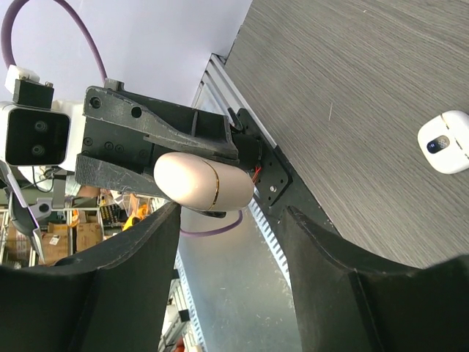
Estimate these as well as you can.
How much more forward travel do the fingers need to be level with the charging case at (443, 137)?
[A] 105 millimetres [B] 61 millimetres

[A]

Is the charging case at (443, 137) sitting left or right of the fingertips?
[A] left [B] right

[B]

